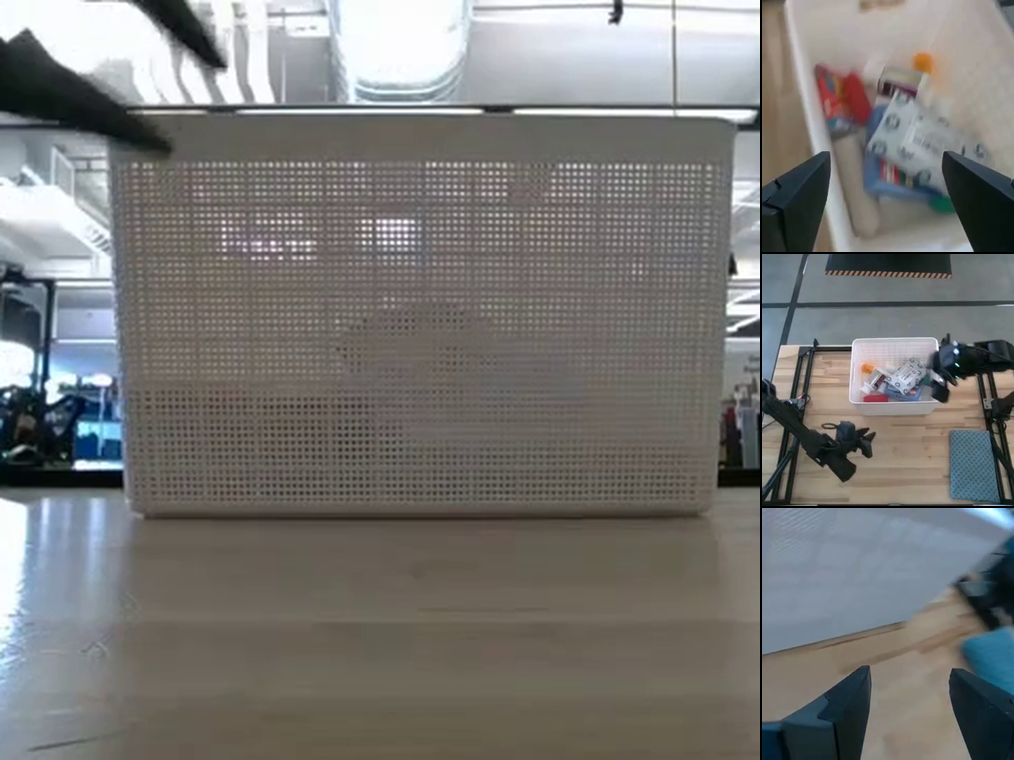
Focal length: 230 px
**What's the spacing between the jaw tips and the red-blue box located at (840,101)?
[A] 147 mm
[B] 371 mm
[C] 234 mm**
[B]

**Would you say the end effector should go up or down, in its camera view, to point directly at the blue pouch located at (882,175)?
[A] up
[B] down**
[B]

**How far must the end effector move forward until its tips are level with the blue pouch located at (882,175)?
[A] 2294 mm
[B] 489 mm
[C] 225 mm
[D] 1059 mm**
[C]

